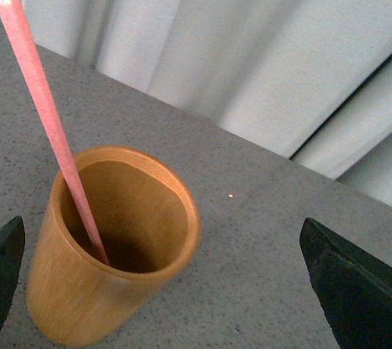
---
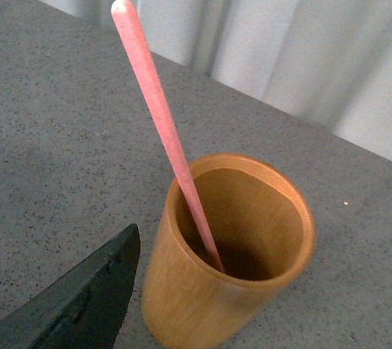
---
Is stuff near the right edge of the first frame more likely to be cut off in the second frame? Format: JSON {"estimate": "yes"}
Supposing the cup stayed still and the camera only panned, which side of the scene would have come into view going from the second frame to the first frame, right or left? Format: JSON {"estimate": "right"}
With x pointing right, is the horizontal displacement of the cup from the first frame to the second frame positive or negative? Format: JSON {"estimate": "positive"}
